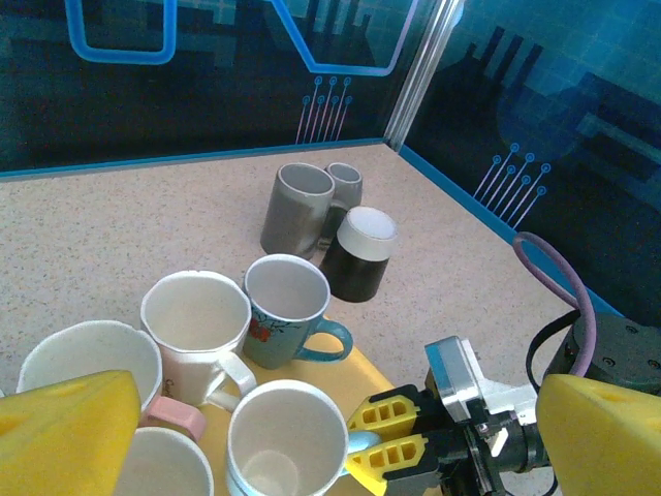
Measuring horizontal pixel position from the image's left edge, is the white mug located at (196, 310) nearer to that edge than the grey mug located at (304, 188)? Answer in JSON.
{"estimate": "yes"}

A hand sweeping in sideways from the right side of the frame would come level with which one first, the white mug located at (196, 310) or the grey mug located at (304, 188)? Answer in JSON.
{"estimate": "the grey mug"}

If you read the image row by row starting at the top edge, which of the grey mug located at (304, 188) or the white mug located at (196, 310) comes up first? Answer in JSON.
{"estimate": "the grey mug"}

